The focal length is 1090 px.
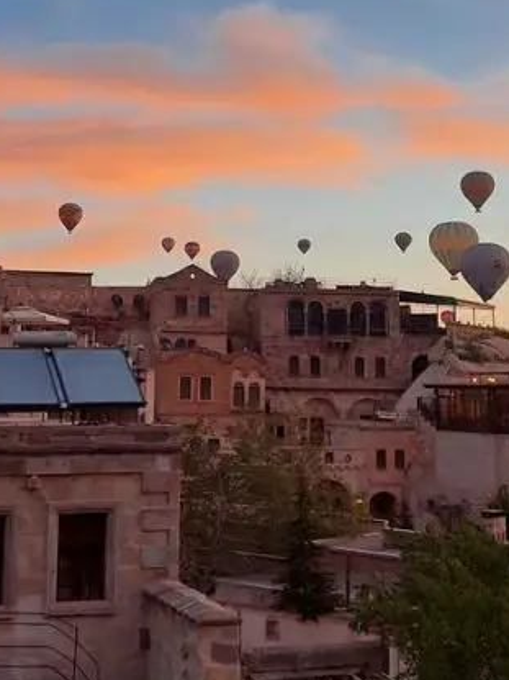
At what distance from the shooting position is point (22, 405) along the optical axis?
18808 millimetres

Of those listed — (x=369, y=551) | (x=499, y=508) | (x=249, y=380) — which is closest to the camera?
(x=369, y=551)

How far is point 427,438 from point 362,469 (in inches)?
162

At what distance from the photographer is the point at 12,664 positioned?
17699mm

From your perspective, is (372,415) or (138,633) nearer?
(138,633)

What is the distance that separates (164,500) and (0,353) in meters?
4.36

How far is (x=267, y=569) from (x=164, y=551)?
52.7 ft

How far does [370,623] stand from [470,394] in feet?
129

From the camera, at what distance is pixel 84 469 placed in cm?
1818

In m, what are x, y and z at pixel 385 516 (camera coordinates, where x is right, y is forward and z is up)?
(7.14, 62.14, -9.63)

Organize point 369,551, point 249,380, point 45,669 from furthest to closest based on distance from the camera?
point 249,380 → point 369,551 → point 45,669

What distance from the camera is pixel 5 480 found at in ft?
58.4

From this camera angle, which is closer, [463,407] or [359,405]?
[463,407]

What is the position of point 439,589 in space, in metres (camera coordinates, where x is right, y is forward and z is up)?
(2.97, 18.43, -3.99)

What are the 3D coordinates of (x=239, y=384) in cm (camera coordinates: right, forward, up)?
(-102, 7065, -275)

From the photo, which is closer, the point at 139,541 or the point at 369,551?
the point at 139,541

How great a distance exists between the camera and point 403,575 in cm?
2243

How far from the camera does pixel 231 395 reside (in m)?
69.7

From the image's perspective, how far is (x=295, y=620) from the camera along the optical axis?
27.4 meters

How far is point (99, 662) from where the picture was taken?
1815cm

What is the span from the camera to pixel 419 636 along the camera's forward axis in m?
18.1

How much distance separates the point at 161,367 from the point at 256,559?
34050 mm

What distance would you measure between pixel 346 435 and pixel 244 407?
992cm
